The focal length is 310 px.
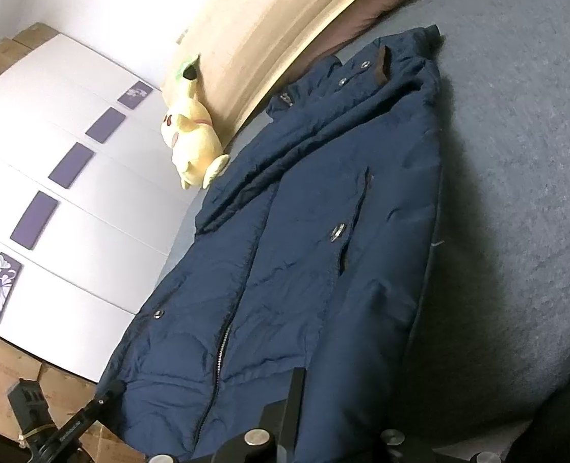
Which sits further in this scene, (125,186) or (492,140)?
(125,186)

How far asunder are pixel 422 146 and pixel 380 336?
0.361 ft

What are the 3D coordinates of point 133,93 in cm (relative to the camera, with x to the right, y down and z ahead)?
(-90.7, -85.9, 160.2)

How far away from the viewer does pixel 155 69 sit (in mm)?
1620

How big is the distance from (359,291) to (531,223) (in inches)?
3.72

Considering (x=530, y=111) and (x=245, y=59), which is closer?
(x=530, y=111)

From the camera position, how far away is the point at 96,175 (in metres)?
1.34

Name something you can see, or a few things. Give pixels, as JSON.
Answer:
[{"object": "jacket", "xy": [314, 251]}]

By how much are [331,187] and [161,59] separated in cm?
184.2

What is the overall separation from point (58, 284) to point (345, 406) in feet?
4.60

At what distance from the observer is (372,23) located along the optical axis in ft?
1.94

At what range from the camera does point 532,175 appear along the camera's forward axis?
0.12m

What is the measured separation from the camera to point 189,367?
10.56 inches

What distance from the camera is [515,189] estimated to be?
0.13 m

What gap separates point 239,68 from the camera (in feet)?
2.49

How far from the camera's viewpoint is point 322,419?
2.72 inches

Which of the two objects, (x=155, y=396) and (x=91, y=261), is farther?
(x=91, y=261)

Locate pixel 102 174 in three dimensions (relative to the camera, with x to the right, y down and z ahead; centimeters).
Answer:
(-90.0, -31.6, 136.1)
